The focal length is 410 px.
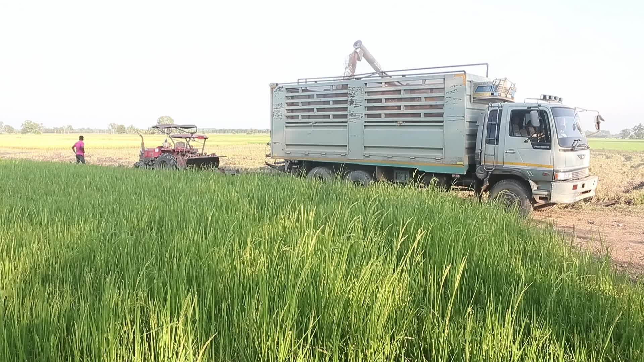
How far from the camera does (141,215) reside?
448cm

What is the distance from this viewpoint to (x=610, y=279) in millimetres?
3123

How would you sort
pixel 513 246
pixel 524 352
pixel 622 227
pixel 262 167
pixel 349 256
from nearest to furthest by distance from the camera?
pixel 524 352
pixel 349 256
pixel 513 246
pixel 622 227
pixel 262 167

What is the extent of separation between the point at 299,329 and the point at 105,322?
34.5 inches

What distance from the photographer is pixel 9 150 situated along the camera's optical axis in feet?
120

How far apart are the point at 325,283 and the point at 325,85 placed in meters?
8.83

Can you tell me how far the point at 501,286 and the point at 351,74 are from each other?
11.2 metres

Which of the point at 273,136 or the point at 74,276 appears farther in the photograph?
the point at 273,136

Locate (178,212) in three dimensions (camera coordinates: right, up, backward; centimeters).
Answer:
(-162, -36, -465)

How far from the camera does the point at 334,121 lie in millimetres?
10547

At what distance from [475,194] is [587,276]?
595 centimetres

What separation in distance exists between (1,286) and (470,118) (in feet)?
27.2

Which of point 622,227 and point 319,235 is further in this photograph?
point 622,227

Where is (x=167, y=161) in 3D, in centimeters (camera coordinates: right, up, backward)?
(-513, 64, -1366)

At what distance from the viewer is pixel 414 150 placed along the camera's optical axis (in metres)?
9.31

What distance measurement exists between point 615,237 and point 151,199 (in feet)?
24.1

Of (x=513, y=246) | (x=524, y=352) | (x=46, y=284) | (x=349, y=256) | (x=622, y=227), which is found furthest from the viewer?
(x=622, y=227)

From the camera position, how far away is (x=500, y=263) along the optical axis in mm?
3188

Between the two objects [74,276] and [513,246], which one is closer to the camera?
[74,276]

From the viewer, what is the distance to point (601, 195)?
35.5 feet

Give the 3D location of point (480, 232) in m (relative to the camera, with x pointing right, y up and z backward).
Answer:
(1.57, -0.51, -4.07)

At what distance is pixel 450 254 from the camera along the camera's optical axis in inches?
126

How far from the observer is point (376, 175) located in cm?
1004
